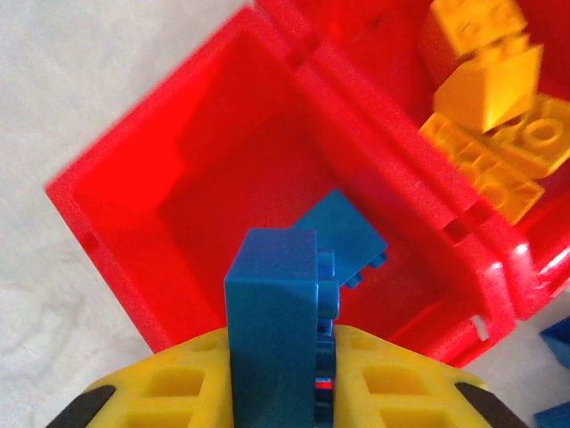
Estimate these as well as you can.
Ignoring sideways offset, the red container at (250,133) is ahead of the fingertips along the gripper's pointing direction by 14.1 centimetres.
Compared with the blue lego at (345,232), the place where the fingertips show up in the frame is lower.
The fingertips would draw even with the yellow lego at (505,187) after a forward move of 8.9 centimetres.
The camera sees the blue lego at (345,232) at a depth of 16.9 centimetres.
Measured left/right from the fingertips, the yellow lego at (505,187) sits 10.9 centimetres right.
